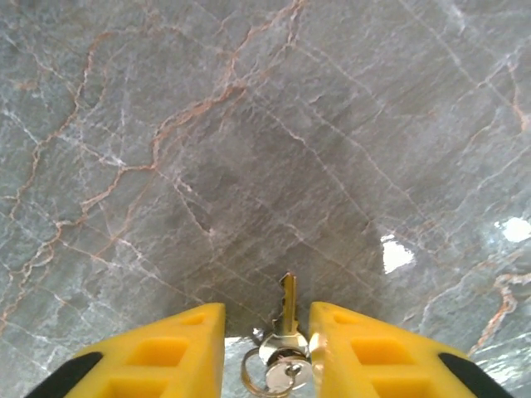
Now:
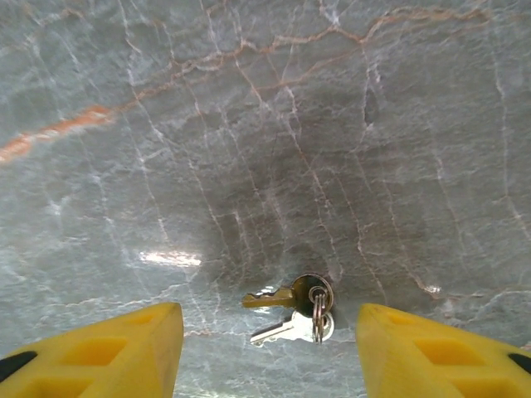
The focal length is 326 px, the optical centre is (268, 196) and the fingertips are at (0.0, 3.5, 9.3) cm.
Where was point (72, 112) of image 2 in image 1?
out of view
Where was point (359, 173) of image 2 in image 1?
[231, 275]
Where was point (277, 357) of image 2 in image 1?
out of view
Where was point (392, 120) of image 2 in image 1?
[226, 216]
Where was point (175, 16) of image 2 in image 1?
out of view
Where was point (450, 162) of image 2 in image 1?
[301, 221]
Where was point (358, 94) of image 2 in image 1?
[181, 211]
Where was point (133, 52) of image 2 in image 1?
out of view
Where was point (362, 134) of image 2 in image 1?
[209, 241]
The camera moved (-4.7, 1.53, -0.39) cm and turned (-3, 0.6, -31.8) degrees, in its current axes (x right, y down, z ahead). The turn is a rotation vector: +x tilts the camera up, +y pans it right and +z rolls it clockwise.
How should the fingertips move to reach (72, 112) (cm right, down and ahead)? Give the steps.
Match in image 1: out of view, so can't triangulate
Depth ~ 10.8 cm
Right of the camera = (x - centre x) * depth / focal length = (72 - 268) * 10.8 / 326 = -6.5 cm
Down from the camera = (y - centre y) * depth / focal length = (112 - 196) * 10.8 / 326 = -2.8 cm
Offset = (right, down, depth) - fingertips = (-6.5, -2.8, 10.8) - (0.0, 3.5, 9.3) = (-6.5, -6.3, 1.5) cm
Between the fingers? no
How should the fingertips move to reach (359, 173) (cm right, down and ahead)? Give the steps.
Match in image 1: (231, 275)
Lens distortion: small
Corrected for the turn = (231, 275) rotated by (3, -0.6, 31.8) degrees = (197, 226)
Disparity in x = 197 - 359 = -162 px
Pixels from centre = 197 - 268 = -71 px
Depth = (focal length * move right - pixels from centre * move ahead) / disparity = (326 * (-4.7) - (-71) * (-0.39)) / (-162) = (-1532.2 - 27.69) / (-162) = -1559.89 / (-162) = 9.6 cm
Right of the camera = (x - centre x) * depth / focal length = (359 - 268) * 9.6 / 326 = 2.7 cm
Down from the camera = (y - centre y) * depth / focal length = (173 - 196) * 9.6 / 326 = -0.7 cm
Offset = (right, down, depth) - fingertips = (2.7, -0.7, 9.6) - (0.0, 3.5, 9.3) = (2.7, -4.2, 0.3) cm
Between the fingers? no
